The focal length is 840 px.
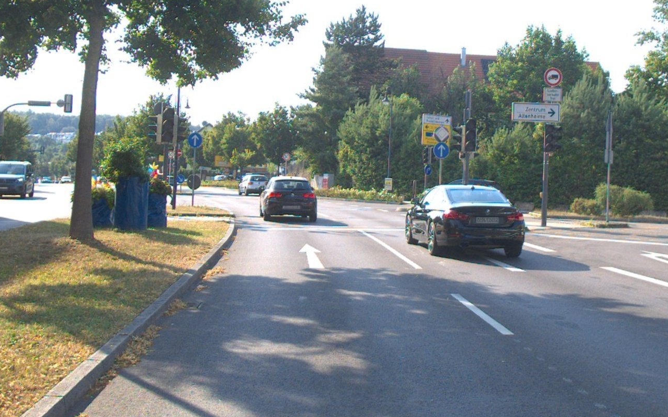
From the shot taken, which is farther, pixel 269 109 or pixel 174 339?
pixel 269 109

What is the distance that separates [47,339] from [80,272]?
16.3ft

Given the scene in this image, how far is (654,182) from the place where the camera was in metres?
43.9

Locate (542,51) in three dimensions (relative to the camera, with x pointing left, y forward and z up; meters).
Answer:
(-16.60, 65.96, 11.92)

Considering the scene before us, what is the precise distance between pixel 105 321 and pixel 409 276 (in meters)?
6.01

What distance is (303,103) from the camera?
72.0 m

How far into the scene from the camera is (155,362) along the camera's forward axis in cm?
691

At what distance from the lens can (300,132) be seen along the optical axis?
226 feet

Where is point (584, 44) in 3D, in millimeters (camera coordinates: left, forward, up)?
(-21584, 71495, 13473)

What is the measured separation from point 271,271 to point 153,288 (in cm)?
330

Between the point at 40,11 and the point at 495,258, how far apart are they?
9.40 m

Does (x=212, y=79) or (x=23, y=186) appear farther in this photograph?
(x=23, y=186)

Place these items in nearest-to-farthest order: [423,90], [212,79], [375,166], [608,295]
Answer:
[608,295], [212,79], [375,166], [423,90]

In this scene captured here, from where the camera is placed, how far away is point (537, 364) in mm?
7100

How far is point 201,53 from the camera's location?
59.0 ft

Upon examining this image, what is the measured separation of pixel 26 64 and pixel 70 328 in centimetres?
1102

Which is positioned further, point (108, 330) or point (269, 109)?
point (269, 109)

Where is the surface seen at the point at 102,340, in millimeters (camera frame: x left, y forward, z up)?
(1953, 7175, -1058)

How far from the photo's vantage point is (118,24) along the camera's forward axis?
18.6 meters

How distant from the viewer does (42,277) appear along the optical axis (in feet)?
37.6

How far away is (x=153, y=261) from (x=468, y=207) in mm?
5936

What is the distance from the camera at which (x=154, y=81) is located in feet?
58.5

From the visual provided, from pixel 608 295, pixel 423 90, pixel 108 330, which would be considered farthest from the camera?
pixel 423 90
